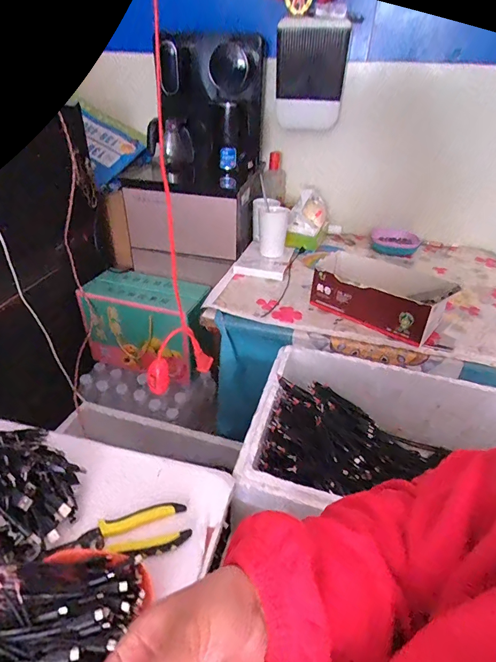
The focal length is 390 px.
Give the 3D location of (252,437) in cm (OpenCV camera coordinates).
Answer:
(0.7, 16.6, 61.4)

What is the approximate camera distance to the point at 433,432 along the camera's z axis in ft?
2.62

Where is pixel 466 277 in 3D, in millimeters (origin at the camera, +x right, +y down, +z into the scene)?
(557, -136, 1001)

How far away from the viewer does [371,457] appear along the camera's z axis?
24.27 inches

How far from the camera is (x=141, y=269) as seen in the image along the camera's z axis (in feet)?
3.68

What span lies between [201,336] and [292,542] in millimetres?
796

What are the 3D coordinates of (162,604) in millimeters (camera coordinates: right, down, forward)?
(-57, 183, 262)

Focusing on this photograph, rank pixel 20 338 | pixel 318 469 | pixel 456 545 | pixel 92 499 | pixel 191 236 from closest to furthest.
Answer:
1. pixel 456 545
2. pixel 92 499
3. pixel 318 469
4. pixel 20 338
5. pixel 191 236

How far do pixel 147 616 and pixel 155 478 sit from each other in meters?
0.27

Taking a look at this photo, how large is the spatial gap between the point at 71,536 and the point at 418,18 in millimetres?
1136

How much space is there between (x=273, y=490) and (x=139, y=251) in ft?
2.54

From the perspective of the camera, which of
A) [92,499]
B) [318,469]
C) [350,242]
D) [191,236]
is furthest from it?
[350,242]

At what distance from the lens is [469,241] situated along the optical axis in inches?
51.73

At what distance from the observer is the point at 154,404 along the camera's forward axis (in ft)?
3.37

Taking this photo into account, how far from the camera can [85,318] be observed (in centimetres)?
105.6

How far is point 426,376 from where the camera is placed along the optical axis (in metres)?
0.74

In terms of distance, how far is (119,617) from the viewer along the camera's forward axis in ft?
1.19

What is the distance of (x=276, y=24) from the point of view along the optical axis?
0.88m

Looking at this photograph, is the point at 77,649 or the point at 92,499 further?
the point at 92,499

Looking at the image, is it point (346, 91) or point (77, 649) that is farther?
point (346, 91)

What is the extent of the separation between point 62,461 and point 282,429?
0.32 m

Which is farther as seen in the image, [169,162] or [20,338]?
[169,162]

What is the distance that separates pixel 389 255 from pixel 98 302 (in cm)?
79.8
